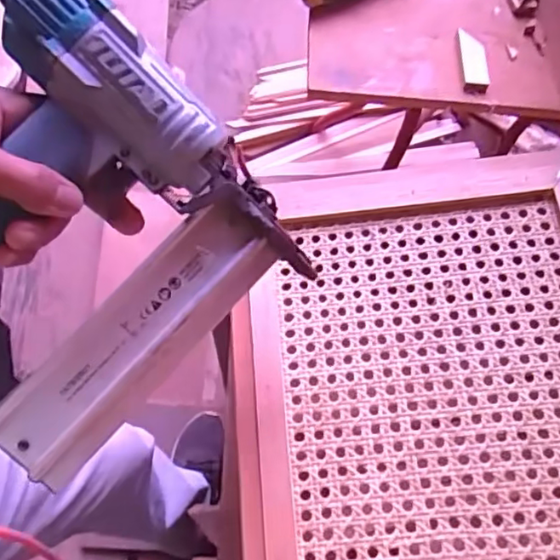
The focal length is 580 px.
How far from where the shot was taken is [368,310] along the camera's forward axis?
0.459 m

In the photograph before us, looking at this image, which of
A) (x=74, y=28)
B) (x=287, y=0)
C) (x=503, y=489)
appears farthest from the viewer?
(x=287, y=0)

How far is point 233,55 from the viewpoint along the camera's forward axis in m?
1.490

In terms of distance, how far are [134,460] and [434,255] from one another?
19.67 inches

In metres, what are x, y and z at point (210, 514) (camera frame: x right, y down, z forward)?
(-0.117, 0.397, 0.988)

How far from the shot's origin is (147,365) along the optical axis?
1.180 feet

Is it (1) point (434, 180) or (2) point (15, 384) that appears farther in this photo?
(1) point (434, 180)

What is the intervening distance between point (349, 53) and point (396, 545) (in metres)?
0.415

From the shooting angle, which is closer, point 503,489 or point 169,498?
point 503,489

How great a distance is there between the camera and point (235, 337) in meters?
0.462

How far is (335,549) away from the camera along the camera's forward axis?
0.392 metres

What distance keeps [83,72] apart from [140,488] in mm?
619

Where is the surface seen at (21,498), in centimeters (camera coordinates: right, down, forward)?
(-26.7, 22.5, 60.2)

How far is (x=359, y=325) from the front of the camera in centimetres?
45.4

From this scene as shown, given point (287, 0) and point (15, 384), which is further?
point (287, 0)

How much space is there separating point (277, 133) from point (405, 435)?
3.405 feet

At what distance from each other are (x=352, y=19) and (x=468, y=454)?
0.402 meters

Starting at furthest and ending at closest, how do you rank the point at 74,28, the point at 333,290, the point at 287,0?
the point at 287,0, the point at 333,290, the point at 74,28

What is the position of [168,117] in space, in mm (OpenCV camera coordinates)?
(-65, -95, 341)

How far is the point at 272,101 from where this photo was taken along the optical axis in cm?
137.7

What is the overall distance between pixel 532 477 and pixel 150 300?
281 millimetres

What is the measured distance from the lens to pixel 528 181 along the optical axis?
47.6cm

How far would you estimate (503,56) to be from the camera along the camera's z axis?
55.0 cm
